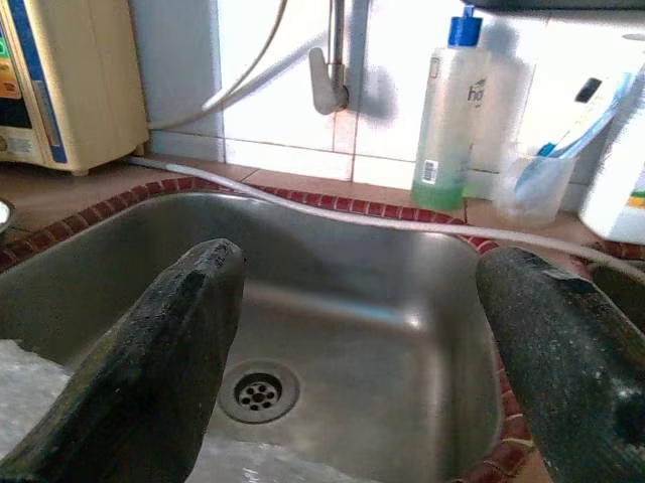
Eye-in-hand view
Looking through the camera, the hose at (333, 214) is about 45.8 cm away.
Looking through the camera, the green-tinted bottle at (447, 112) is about 41.8 cm away.
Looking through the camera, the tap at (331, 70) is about 45.6 cm away.
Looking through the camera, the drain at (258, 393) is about 43.4 cm away.
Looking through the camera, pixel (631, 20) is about 39.7 cm away.
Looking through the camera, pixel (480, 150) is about 48.6 cm away.
